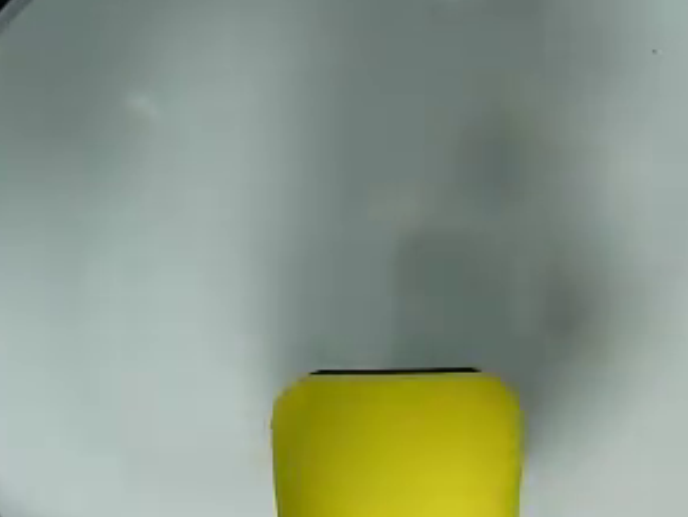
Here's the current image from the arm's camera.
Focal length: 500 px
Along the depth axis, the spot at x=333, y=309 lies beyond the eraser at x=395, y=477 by 6.4cm.
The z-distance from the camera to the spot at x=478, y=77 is 15.7cm.
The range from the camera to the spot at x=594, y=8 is 15.8cm.
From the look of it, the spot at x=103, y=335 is 15.7cm from the camera.
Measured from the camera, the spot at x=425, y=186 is 15.4cm away.
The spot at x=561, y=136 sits 15.2cm from the camera.
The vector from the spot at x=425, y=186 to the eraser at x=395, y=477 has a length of 9.3cm.
